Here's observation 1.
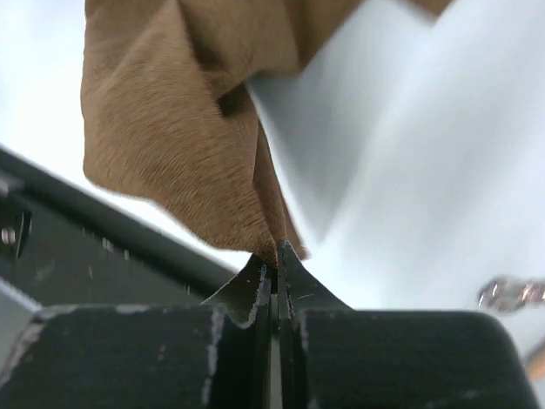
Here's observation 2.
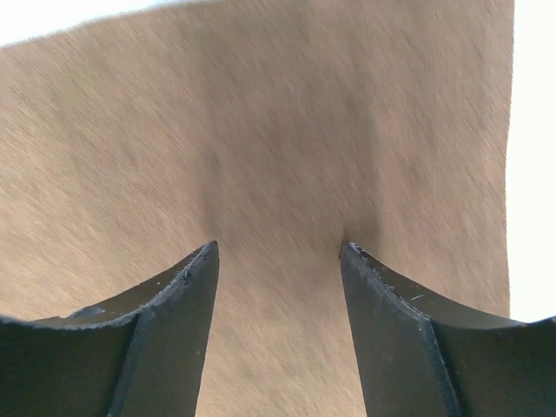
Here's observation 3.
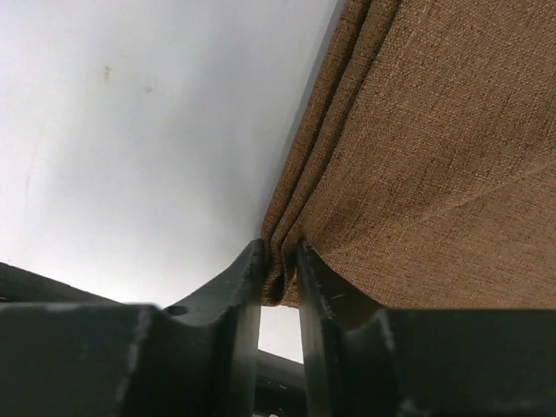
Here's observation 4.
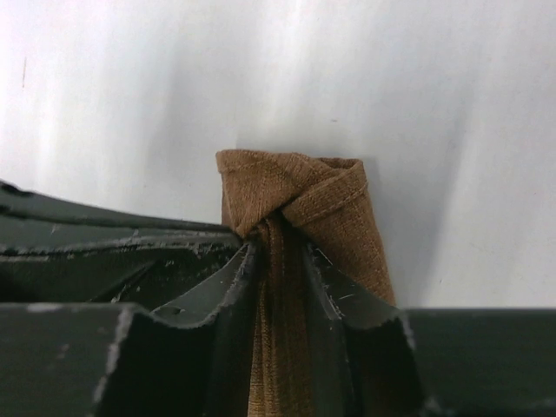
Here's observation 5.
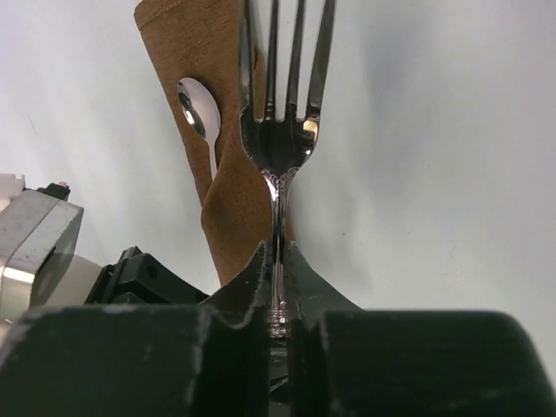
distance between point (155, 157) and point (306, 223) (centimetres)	16.8
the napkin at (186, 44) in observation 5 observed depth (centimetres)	24.2
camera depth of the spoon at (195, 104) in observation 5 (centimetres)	24.9
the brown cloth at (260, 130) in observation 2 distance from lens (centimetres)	15.7
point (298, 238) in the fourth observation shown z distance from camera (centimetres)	14.8
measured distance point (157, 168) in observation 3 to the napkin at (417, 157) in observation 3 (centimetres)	10.5
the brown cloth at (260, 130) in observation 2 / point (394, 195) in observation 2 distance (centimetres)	6.8
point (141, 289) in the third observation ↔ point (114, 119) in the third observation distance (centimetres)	7.9
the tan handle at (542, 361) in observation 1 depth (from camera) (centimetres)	23.0
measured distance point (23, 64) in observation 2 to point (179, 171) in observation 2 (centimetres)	8.9
